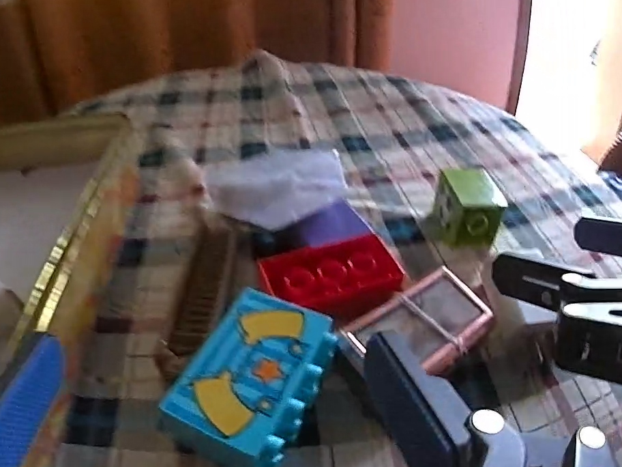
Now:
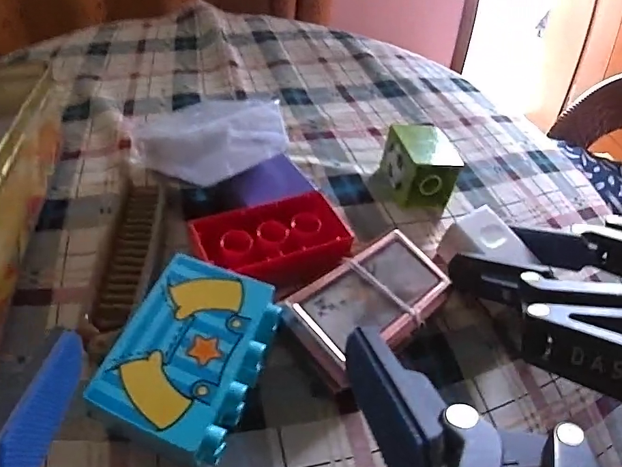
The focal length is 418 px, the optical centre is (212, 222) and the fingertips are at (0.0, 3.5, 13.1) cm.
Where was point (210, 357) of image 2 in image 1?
[272, 376]
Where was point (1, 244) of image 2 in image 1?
[86, 277]
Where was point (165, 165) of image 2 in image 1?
[235, 210]
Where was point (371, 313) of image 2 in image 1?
[417, 342]
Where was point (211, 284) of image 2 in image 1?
[276, 315]
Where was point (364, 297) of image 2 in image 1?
[412, 328]
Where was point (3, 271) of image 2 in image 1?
[86, 301]
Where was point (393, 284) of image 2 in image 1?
[439, 316]
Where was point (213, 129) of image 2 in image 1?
[278, 177]
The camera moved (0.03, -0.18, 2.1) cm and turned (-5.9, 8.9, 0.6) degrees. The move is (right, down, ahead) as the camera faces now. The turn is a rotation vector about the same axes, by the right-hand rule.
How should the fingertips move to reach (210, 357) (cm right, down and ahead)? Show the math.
Match in image 1: (272, 376)
Lens distortion: too large to triangulate
Depth ≈ 12.1 cm
Right of the camera = (x − centre x) × depth ÷ focal length = (210 − 212) × 12.1 ÷ 418 = -0.1 cm
Down from the camera = (y − centre y) × depth ÷ focal length = (357 − 222) × 12.1 ÷ 418 = 3.9 cm
From the fingertips = (right, down, depth) − fingertips = (-0.1, 3.9, 12.1) − (0.0, 3.5, 13.1) = (-0.1, 0.4, -1.0) cm
Between the fingers? yes
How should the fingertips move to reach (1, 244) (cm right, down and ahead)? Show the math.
Match in image 1: (86, 277)
Lens distortion: too large to triangulate
Depth ≈ 15.5 cm
Right of the camera ≈ -8.6 cm
Down from the camera ≈ 0.9 cm
From the fingertips = (right, down, depth) − fingertips = (-8.6, 0.9, 15.5) − (0.0, 3.5, 13.1) = (-8.6, -2.6, 2.4) cm
Between the fingers? no
